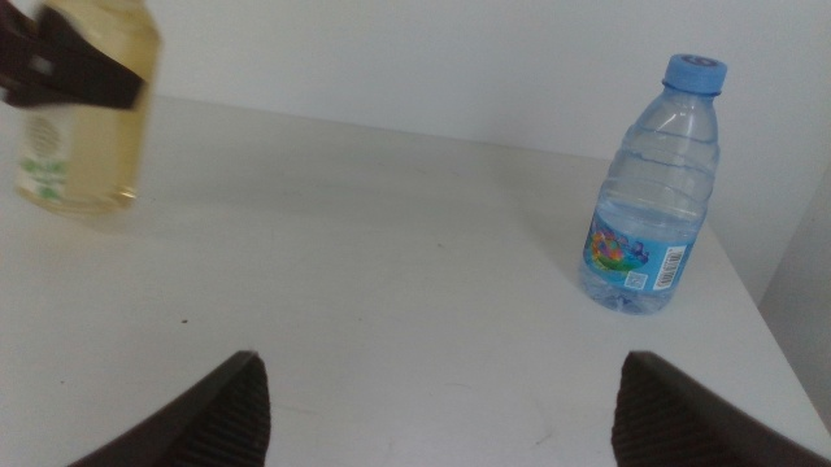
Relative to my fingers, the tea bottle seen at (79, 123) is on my left.
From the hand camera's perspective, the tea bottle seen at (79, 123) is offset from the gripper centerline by 1.2 cm up.
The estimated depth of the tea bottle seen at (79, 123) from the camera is 34.1 cm.
